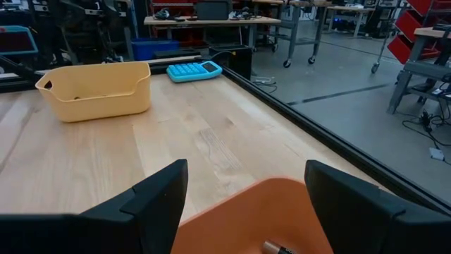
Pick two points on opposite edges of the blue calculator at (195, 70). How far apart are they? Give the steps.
Real span ~ 16.7 cm
Edges: (167, 74), (222, 68)
Apparent span = sqrt((222 - 167)**2 + (74 - 68)**2) = 55 px
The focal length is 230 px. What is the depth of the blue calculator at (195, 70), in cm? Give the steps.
Distance = focal length * real span / apparent span = 230 * 16.7 / 55 = 69.8 cm
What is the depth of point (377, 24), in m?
6.050
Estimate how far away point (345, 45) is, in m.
5.344
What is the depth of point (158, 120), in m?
0.475
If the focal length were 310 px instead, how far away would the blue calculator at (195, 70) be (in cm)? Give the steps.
Distance = focal length * real span / apparent span = 310 * 16.7 / 55 = 94.1 cm
